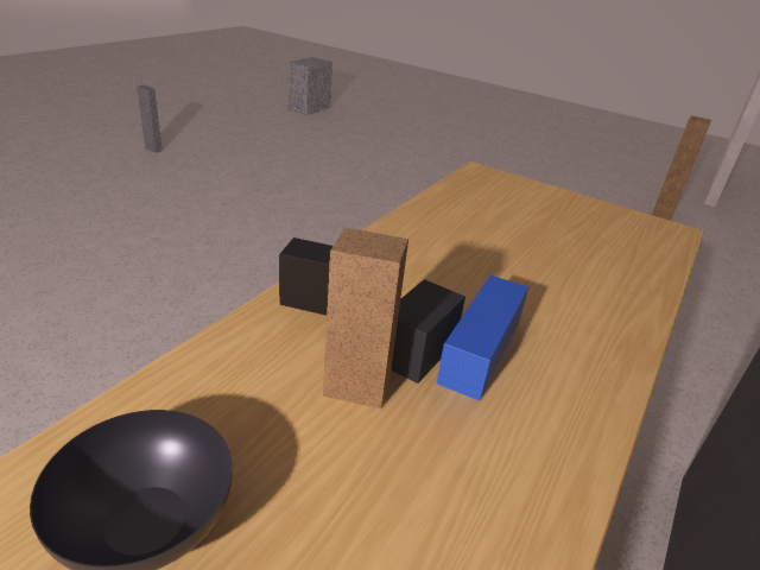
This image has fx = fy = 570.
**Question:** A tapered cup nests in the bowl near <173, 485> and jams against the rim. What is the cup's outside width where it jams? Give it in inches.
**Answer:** roughly 6.4 inches

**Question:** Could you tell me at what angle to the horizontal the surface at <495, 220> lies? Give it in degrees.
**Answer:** roughly 0 deg

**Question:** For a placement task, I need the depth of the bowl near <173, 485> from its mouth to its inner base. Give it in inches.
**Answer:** roughly 2.4 inches

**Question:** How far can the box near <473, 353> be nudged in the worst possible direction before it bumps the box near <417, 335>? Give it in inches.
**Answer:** roughly 0.3 inches

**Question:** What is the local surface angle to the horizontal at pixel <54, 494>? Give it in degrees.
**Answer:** roughly 62 deg

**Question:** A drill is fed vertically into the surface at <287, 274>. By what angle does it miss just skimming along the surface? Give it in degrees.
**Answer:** roughly 0 deg

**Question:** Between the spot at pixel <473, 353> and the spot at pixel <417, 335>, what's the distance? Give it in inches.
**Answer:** roughly 2.8 inches

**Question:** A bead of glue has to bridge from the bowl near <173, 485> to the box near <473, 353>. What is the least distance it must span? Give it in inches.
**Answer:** roughly 11.1 inches

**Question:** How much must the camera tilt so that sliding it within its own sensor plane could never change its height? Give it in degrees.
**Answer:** roughly 57 deg

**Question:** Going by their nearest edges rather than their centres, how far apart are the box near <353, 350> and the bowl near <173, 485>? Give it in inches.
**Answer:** roughly 6.0 inches

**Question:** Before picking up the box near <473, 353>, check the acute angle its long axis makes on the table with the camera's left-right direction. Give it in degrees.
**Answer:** roughly 64 deg

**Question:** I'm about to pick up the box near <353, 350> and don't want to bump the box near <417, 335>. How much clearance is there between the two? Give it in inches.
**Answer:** roughly 0.6 inches

